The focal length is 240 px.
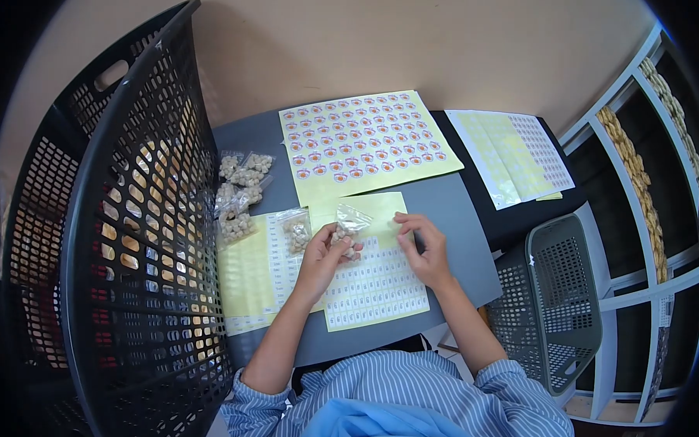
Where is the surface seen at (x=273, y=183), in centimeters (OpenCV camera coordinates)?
(-13.6, -6.3, 41.4)

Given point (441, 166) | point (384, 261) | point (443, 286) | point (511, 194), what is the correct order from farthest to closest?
1. point (511, 194)
2. point (441, 166)
3. point (384, 261)
4. point (443, 286)

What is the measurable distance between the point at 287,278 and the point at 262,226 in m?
0.097

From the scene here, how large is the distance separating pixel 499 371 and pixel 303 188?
434 millimetres

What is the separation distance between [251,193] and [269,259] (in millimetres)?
114

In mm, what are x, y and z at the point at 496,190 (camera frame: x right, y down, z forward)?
(370, -73, 521)

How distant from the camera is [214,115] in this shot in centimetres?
41.8

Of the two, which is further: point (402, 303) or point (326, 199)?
point (326, 199)

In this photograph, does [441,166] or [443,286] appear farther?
[441,166]

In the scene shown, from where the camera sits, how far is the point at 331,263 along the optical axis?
0.302m

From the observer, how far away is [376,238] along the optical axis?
0.383m

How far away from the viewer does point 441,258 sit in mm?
326

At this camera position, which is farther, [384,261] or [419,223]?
[384,261]

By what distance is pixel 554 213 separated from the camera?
0.556m

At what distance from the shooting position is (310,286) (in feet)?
0.951

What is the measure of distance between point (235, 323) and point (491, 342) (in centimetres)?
40.5

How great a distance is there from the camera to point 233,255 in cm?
36.1

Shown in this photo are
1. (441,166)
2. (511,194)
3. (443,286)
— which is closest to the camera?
(443,286)

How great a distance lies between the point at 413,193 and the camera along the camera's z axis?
1.379ft

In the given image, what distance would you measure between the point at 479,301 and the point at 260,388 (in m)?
0.379

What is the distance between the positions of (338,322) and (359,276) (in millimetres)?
79

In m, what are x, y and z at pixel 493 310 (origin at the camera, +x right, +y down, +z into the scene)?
(0.532, 0.337, 0.724)

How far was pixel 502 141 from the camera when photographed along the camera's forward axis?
23.08 inches
